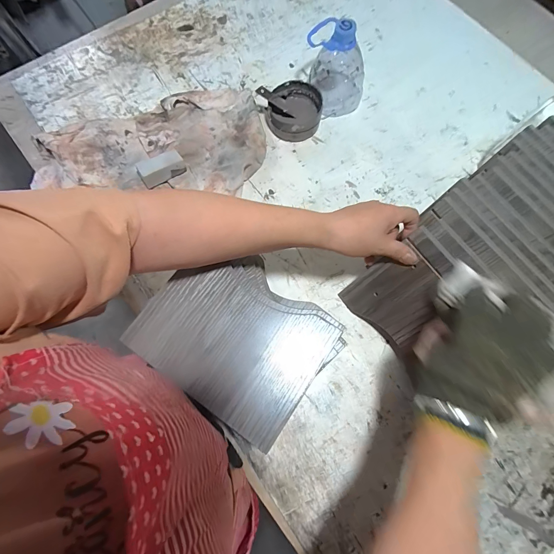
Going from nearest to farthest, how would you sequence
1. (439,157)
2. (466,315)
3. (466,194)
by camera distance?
(466,315)
(466,194)
(439,157)

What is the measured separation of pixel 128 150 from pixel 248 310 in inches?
15.07

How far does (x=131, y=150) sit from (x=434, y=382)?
56.0 centimetres

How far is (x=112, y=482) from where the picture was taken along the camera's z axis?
17.9 cm

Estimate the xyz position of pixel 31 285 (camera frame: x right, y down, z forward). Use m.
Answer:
(-0.152, 0.006, 0.190)

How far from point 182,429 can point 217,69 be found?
641 millimetres

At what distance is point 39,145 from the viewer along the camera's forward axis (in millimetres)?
510

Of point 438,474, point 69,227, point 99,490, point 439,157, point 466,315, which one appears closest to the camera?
point 99,490

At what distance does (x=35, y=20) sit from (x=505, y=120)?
5.918 ft

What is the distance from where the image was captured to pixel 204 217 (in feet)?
0.90

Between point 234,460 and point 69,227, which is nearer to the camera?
point 69,227

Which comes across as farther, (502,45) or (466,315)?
(502,45)

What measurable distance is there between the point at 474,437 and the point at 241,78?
2.163 feet

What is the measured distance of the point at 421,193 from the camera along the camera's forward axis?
1.696ft

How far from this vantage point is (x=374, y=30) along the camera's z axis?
627 millimetres

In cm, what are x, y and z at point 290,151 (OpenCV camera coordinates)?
(2.4, -21.9, 53.7)

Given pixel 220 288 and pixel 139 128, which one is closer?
pixel 220 288

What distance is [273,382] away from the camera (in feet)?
1.04

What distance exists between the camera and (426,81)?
59.6cm

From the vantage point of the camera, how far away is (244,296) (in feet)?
1.13

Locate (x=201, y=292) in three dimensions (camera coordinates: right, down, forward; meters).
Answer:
(-0.085, 0.017, 0.346)

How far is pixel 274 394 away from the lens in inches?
12.39

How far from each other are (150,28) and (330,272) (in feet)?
2.07
